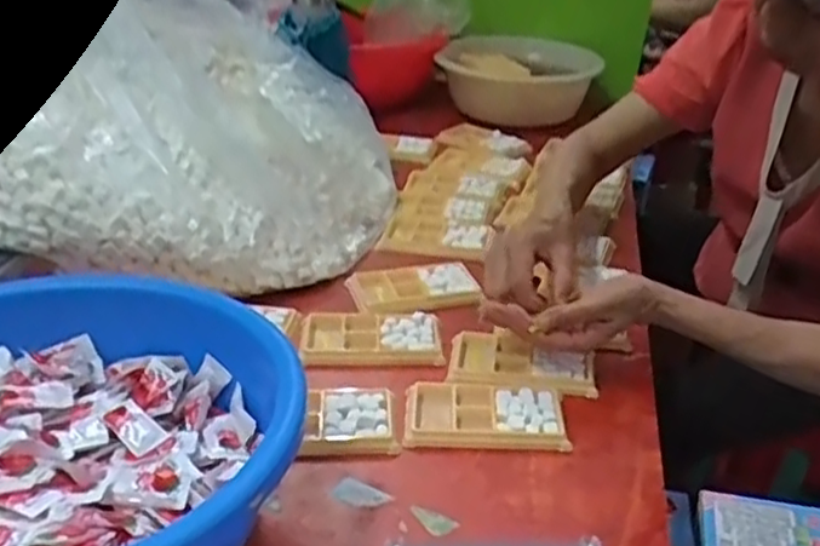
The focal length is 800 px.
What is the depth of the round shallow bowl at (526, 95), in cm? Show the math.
Edges: (434, 58), (605, 66)
True size: about 29.4 cm
Size in pixels = sqrt((605 - 434)^2 + (66 - 58)^2) = 171 px
Distance = focal length * true size / size in pixels = 800 * 29.4 / 171 = 137.5 cm
